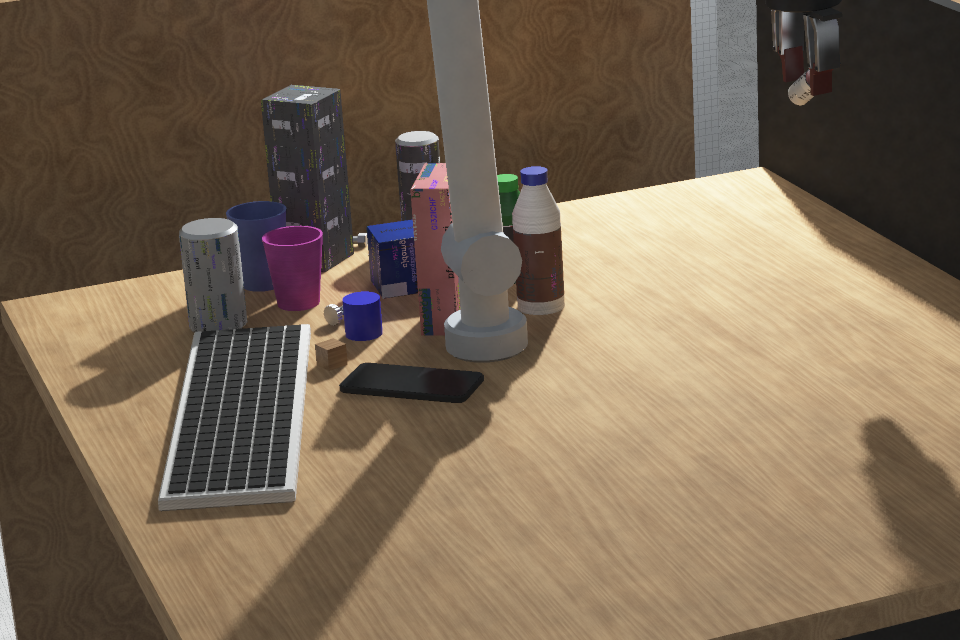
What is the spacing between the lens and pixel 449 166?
2467 mm

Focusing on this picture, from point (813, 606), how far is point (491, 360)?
0.637m

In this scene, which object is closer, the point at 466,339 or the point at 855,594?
the point at 855,594

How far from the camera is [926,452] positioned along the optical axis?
224.3 cm

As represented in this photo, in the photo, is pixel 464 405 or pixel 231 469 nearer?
pixel 231 469

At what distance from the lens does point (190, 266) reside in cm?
261.2

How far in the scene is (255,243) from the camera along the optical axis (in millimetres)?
2738

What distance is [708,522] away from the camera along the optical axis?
213.2 centimetres

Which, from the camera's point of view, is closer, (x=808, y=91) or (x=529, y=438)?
(x=529, y=438)

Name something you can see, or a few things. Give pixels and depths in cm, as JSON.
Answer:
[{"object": "cup", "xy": [252, 242], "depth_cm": 273.8}]

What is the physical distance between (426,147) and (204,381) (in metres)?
0.509

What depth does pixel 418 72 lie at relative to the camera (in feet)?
10.364

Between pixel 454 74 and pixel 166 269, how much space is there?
829mm

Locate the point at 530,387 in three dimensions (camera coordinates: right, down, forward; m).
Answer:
(0.053, 0.071, 2.450)

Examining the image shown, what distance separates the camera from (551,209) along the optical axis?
2608 mm

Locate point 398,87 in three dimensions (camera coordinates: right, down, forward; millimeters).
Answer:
(-110, -314, 3156)

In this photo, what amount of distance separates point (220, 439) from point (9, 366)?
84.3 centimetres

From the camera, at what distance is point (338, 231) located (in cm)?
283.1
